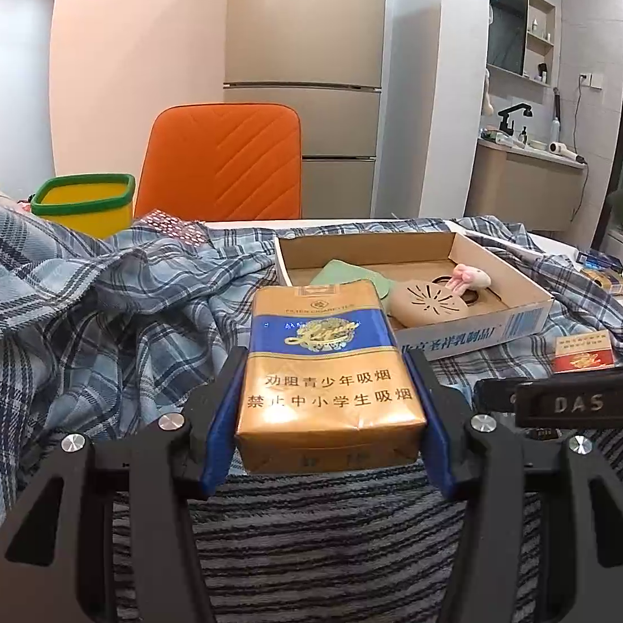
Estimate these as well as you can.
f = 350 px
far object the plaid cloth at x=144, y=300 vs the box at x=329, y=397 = The plaid cloth
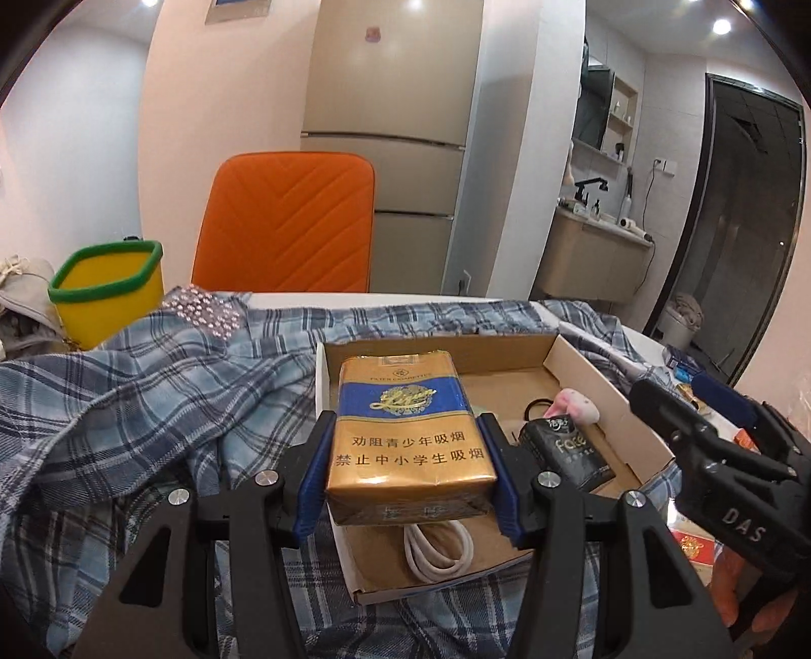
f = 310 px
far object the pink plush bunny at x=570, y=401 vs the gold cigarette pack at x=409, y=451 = The pink plush bunny
